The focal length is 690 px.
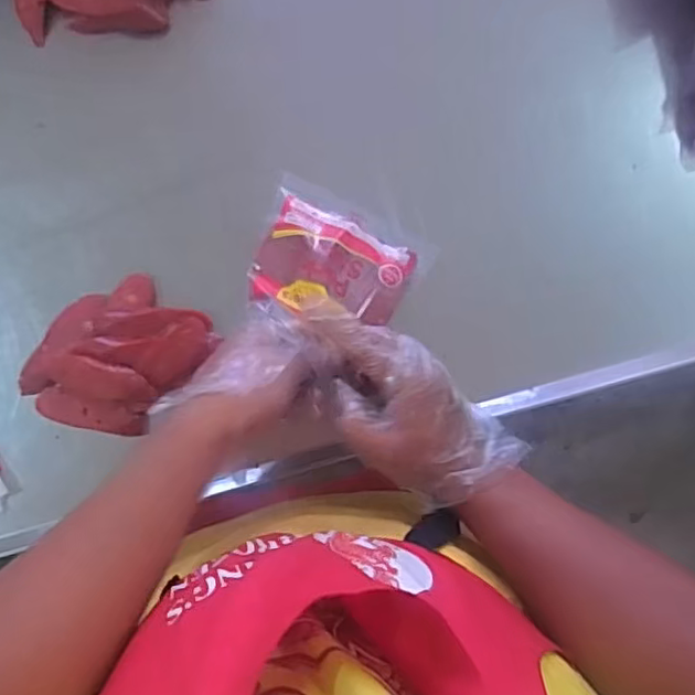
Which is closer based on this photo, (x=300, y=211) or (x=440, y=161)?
(x=300, y=211)

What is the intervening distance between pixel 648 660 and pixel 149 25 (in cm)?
63.6

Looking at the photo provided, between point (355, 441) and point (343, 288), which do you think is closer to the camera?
point (355, 441)

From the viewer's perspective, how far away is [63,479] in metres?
0.61

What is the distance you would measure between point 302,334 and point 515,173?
11.33 inches

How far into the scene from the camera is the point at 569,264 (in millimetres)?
698

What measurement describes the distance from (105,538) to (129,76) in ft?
1.53

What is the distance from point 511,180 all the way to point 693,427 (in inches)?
34.13

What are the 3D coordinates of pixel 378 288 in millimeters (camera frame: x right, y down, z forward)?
(27, -51, 612)

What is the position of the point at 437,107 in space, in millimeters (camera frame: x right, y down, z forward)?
(87, -234, 699)

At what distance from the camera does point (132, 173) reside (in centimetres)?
69.2

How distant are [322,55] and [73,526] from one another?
513mm

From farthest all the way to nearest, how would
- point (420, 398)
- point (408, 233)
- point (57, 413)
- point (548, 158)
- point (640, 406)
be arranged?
point (640, 406), point (408, 233), point (548, 158), point (57, 413), point (420, 398)

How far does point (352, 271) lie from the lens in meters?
0.61

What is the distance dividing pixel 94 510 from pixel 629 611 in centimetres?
34.7

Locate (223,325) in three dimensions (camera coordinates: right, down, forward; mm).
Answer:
(-126, -21, 697)

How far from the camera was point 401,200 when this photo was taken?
2.422 feet

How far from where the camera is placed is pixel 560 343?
72.7 cm

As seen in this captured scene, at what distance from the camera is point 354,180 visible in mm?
735

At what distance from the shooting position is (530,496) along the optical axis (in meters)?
0.52

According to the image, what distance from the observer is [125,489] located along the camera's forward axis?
440mm

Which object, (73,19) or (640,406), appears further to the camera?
(640,406)

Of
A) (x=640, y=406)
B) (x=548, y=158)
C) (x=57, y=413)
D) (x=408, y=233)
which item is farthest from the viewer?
(x=640, y=406)
